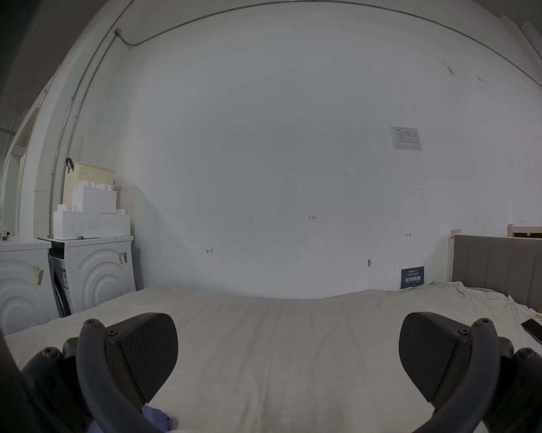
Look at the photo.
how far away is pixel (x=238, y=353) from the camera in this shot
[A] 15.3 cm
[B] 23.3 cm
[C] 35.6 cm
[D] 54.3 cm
D
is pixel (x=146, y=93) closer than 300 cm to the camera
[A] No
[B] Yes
B
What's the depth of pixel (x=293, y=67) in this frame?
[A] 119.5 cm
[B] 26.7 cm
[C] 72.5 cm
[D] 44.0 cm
A
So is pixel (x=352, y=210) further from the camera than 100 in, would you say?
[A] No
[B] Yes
A
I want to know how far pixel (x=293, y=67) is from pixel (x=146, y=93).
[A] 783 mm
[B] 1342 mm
B
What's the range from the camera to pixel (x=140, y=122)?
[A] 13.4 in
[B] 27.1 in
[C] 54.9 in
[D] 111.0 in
C
